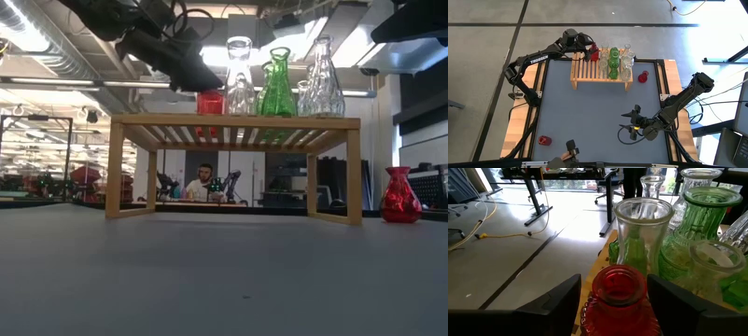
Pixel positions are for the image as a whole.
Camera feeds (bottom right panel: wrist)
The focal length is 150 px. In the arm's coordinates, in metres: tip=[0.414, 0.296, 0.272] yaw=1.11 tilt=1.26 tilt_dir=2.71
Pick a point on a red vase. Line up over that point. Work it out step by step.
Red vase: at (619, 294)
Going straight down, the gripper lands at: (613, 279)
Gap right in the picture ≈ 0.003 m
Gap up in the picture ≈ -0.019 m
Picture right, in the arm's axes = (cos(yaw), sin(yaw)) = (cos(1.11), sin(1.11)) = (0.445, 0.896)
Picture up, in the arm's axes = (-sin(yaw), cos(yaw)) = (-0.896, 0.445)
Move = gap right * picture right + gap up * picture up = 0.003 * (0.445, 0.896) + (-0.019) * (-0.896, 0.445) = (0.018, -0.006) m
New position = tip + move = (0.414, 0.296) + (0.018, -0.006) = (0.432, 0.290) m
Length of the move = sqrt(0.018^2 + (-0.006)^2) = 0.019 m
Lined up to begin with (within 0.02 m)? 0.019 < 0.02, so yes
